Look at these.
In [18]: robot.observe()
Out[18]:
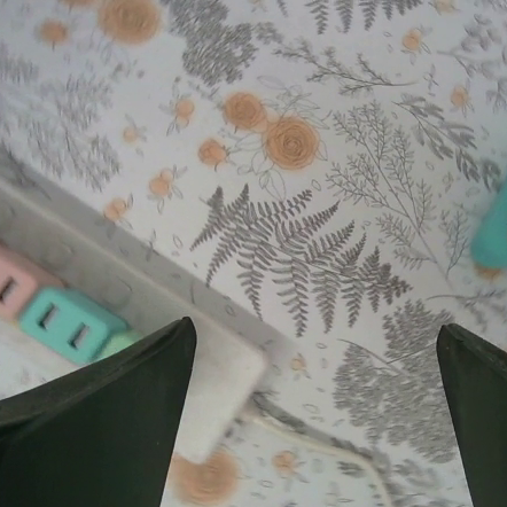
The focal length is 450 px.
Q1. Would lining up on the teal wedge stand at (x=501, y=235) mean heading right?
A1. Yes

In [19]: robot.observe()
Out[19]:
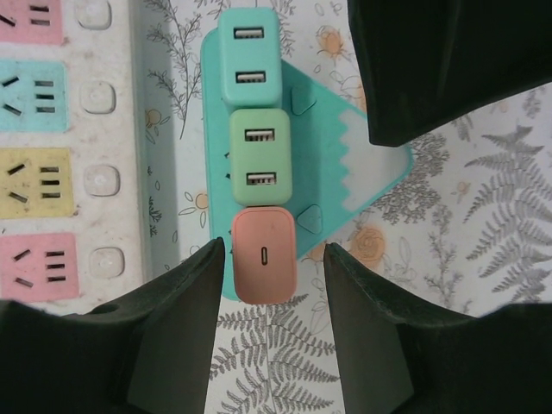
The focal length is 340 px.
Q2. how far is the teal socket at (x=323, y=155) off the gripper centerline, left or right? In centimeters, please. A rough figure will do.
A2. Right: 3 cm

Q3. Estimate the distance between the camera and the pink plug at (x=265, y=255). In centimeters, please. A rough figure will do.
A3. 15 cm

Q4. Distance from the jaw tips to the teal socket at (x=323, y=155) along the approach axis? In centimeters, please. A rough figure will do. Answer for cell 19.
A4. 6 cm

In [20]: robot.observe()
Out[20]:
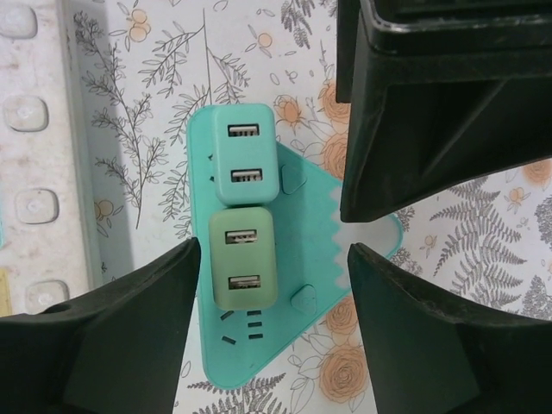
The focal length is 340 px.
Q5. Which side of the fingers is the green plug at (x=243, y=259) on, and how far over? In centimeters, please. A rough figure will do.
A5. Left: 1 cm

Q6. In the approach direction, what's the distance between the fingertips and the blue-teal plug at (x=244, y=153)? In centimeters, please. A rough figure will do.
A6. 2 cm

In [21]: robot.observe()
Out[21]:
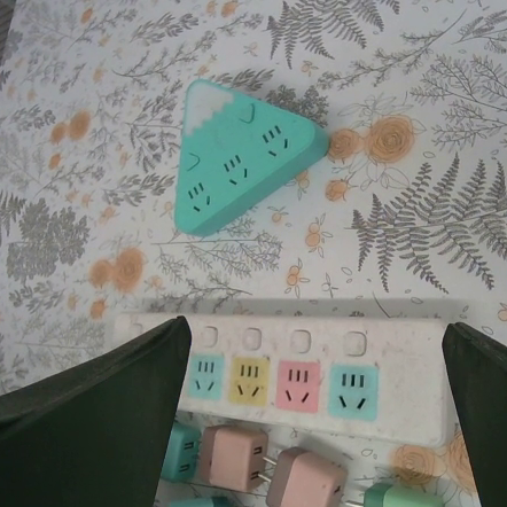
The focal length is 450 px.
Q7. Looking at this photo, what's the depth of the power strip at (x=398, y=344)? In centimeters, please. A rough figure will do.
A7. 29 cm

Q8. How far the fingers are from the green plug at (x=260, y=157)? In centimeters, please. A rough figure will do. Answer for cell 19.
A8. 4 cm

